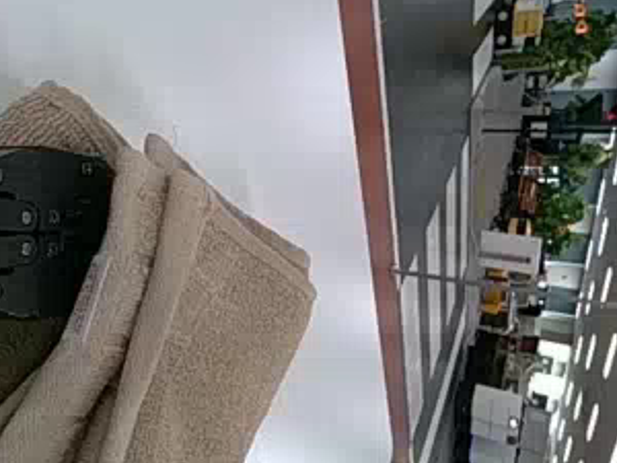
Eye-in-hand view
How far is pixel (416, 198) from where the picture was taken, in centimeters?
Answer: Estimated at 419.4 centimeters.
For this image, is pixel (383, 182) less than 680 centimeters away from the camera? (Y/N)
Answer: Y
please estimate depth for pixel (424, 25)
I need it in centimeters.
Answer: 383.0 centimeters, roughly.
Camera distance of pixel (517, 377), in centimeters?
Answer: About 942.3 centimeters from the camera.
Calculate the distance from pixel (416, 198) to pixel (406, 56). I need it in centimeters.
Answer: ~130.1 centimeters
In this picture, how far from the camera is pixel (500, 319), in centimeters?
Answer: Roughly 884.0 centimeters from the viewpoint.
